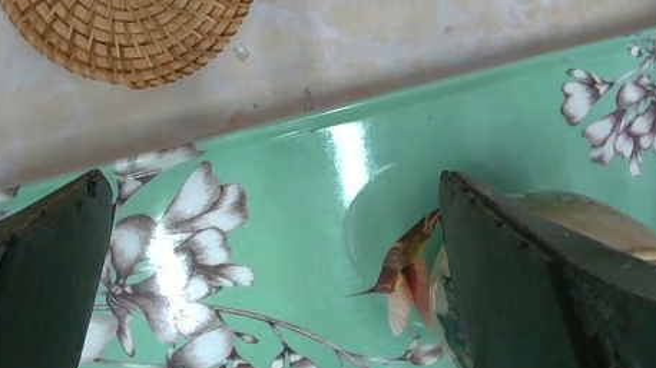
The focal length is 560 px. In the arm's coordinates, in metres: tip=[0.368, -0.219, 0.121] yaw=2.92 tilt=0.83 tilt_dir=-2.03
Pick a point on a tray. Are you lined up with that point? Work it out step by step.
Tray: at (237, 131)
Going straight down, the gripper lands at: (225, 146)
Gap right in the image ≈ 0.005 m
Gap up in the image ≈ 0.006 m
Image right, in the arm's axes = (cos(yaw), sin(yaw)) = (cos(2.92), sin(2.92)) = (-0.976, 0.220)
Image up, in the arm's axes = (-sin(yaw), cos(yaw)) = (-0.220, -0.976)
Move = gap right · image right + gap up · image up = 0.005 · (-0.976, 0.220) + 0.006 · (-0.220, -0.976) = (-0.006, -0.005) m
Goal = tip + move = (0.368, -0.219) + (-0.006, -0.005) = (0.362, -0.224) m
Length of the move = √((-0.006)² + (-0.005)²) = 0.008 m
Lined up (within 0.02 m)? 0.008 < 0.02, so yes
